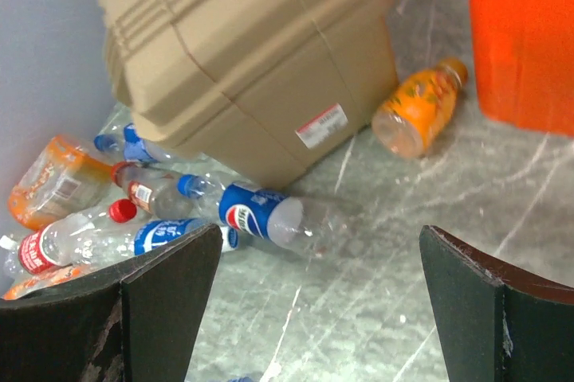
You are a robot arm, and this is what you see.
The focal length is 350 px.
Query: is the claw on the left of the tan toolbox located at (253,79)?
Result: No.
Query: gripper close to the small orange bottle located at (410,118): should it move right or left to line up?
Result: Right.
